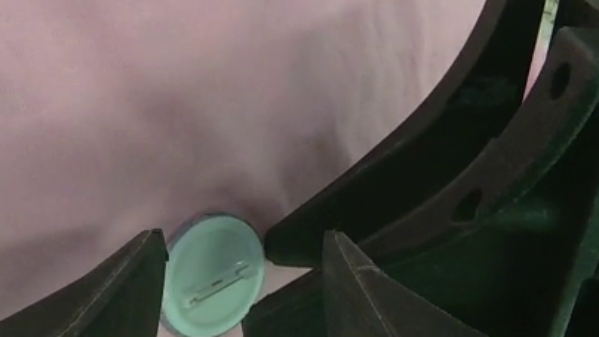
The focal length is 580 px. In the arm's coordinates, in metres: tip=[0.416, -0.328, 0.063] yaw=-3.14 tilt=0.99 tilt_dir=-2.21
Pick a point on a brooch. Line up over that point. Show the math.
Brooch: at (212, 276)
Going straight down, the gripper lands at: (162, 219)
Offset right in the image ≈ 0.018 m
Offset up in the image ≈ -0.021 m
Image right, in the arm's axes = (cos(yaw), sin(yaw)) = (cos(-3.14), sin(-3.14)) = (-1.000, -0.002)
Image up, in the arm's axes = (-sin(yaw), cos(yaw)) = (0.002, -1.000)
Move = offset right · image right + offset up · image up = 0.018 · (-1.000, -0.002) + (-0.021) · (0.002, -1.000) = (-0.018, 0.021) m
New position = tip + move = (0.416, -0.328) + (-0.018, 0.021) = (0.398, -0.307) m
Length of the move = √((-0.018)² + 0.021²) = 0.028 m
Already lined up (within 0.02 m)? 0.028 ≥ 0.02, so no
